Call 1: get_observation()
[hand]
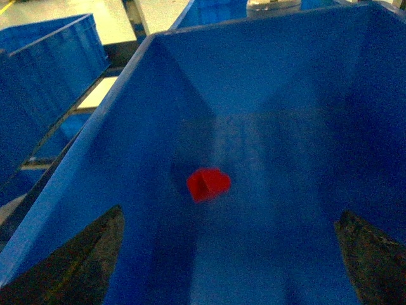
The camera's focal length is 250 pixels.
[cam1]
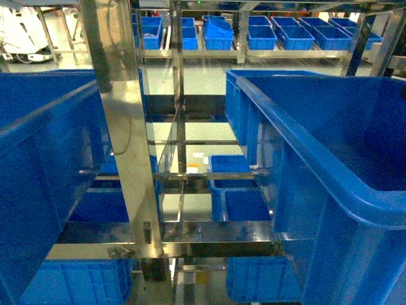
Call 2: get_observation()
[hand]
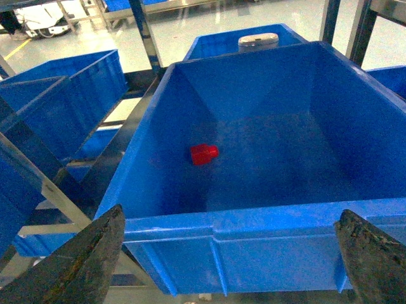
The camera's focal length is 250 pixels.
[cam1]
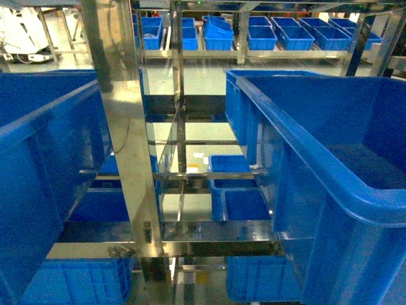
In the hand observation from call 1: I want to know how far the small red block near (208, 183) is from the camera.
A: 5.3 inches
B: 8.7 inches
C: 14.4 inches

C

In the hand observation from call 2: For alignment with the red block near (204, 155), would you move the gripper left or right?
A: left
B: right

A

